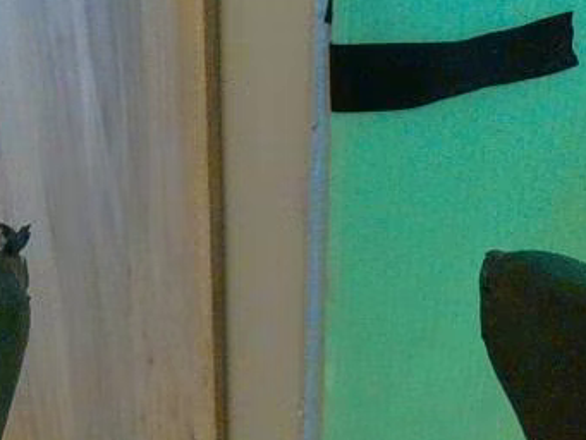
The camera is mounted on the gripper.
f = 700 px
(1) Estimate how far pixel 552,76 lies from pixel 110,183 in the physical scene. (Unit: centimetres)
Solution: Close to 25.5 cm.
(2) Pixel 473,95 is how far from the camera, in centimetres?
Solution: Somewhere near 20.2 cm.
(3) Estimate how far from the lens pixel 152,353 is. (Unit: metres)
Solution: 0.441 m or so.
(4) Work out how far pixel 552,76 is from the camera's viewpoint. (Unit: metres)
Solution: Looks like 0.204 m.
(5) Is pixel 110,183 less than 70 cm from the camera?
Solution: yes
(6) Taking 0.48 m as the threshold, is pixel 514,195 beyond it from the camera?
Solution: no
